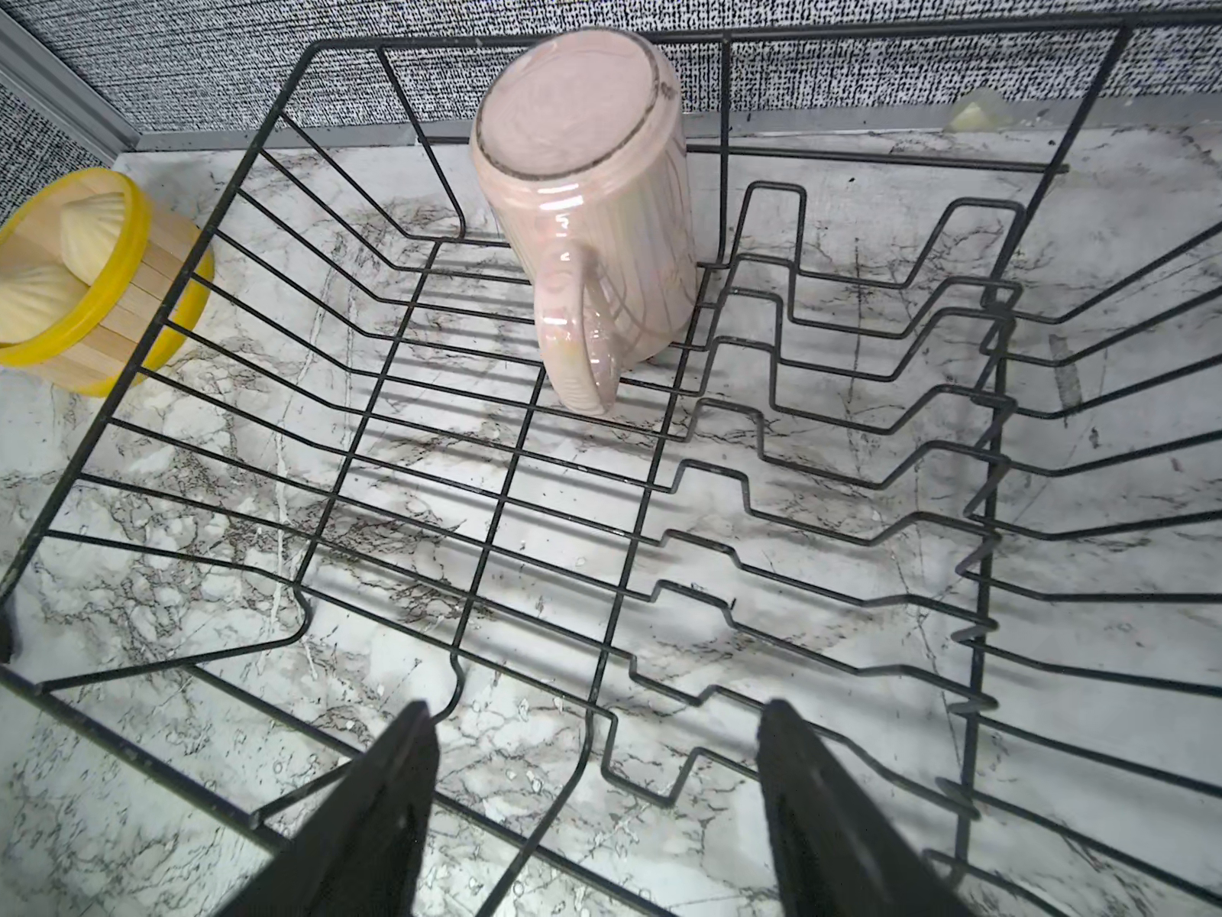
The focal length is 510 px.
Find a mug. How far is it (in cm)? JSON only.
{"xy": [575, 131], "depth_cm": 18.7}
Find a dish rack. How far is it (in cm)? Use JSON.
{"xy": [977, 533], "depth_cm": 24.1}
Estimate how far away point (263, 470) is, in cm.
36.4
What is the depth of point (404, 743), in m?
0.082
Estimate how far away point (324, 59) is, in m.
0.417
